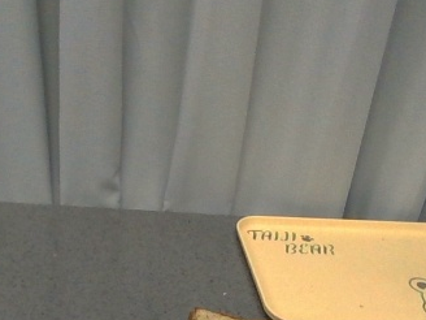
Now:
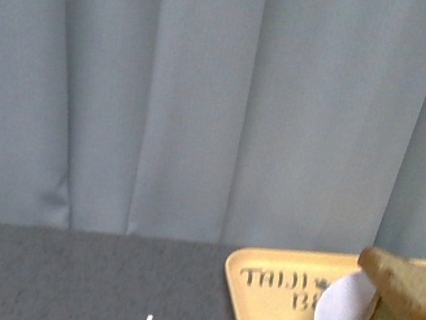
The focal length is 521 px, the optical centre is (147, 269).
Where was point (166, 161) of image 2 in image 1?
[192, 153]
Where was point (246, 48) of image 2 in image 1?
[246, 72]
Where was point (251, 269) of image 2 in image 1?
[255, 230]
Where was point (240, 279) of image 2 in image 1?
[248, 237]
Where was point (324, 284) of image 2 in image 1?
[307, 238]
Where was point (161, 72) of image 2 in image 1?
[189, 90]
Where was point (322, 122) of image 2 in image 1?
[301, 121]
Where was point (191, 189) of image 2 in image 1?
[210, 172]
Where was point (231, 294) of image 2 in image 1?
[243, 243]
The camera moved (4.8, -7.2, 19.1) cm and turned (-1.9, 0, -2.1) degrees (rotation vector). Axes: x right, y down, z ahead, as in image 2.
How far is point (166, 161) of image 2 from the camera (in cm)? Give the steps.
In image 1: (192, 153)
Lens distortion: small
Corrected for the turn = (192, 153) rotated by (1.9, 0, 2.1) degrees = (197, 136)
Shift in x = 197 - 166 = 31 px
Pixels from centre = 197 - 147 = 50 px
Depth = (focal length · move right - pixels from centre · move ahead) / shift = (521 · 4.8 - 50 · 19.1) / 31 = (2500.8 - 955) / 31 = 1545.8 / 31 = 49.9 cm
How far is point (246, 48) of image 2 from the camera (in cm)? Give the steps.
In image 1: (246, 72)
Lens distortion: small
Corrected for the turn = (246, 72) rotated by (1.9, 0, 2.1) degrees = (255, 56)
Shift in x = 255 - 246 = 9 px, too small to triangulate
Estimated depth ≈ 42.3 cm
